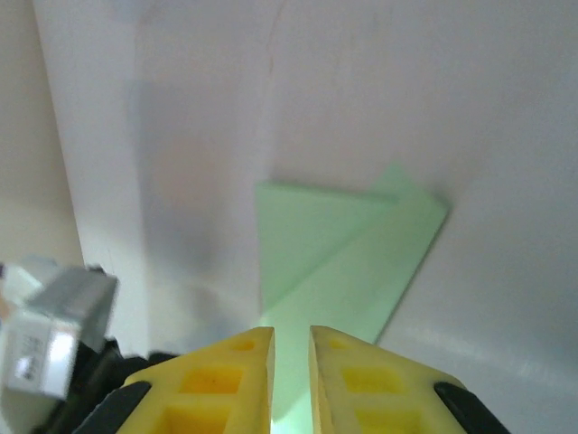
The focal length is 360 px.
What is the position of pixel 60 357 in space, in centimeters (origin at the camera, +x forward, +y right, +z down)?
(14.5, -9.4, 5.8)

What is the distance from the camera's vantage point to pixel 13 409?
162mm

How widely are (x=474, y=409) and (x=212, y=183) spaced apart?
0.174 m

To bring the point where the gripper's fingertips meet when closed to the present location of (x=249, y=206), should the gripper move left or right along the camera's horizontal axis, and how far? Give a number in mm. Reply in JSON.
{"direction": "left", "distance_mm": 20}

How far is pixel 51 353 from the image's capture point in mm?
144

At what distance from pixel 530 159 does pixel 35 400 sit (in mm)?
218

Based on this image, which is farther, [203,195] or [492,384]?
[203,195]

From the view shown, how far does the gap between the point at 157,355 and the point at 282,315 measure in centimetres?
8.3

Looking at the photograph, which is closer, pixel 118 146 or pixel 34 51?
pixel 118 146

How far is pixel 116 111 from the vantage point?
318 millimetres

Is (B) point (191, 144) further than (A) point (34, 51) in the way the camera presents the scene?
No

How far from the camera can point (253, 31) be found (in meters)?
0.154

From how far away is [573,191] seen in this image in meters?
0.079

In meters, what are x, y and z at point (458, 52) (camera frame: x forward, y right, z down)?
(0.092, 0.045, -0.043)

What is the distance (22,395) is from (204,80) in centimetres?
17.6

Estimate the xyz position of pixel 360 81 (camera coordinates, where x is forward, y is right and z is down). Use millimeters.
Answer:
(117, 24, -45)

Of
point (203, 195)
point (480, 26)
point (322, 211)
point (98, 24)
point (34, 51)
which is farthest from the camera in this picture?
point (34, 51)

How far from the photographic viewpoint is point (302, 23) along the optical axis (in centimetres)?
13.2

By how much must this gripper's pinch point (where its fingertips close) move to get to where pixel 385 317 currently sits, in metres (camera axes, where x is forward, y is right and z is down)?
(0.033, 0.034, 0.002)

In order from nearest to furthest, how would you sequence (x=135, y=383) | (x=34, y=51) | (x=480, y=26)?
(x=135, y=383)
(x=480, y=26)
(x=34, y=51)

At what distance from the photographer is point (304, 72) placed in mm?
135

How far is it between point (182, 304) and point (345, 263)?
18.2 centimetres

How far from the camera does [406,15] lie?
10.1 cm

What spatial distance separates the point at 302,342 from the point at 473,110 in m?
0.122

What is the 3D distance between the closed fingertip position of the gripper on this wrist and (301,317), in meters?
0.072

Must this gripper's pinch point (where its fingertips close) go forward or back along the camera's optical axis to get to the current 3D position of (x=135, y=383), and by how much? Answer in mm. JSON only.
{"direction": "back", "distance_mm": 30}

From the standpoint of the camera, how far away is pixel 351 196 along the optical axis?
128mm
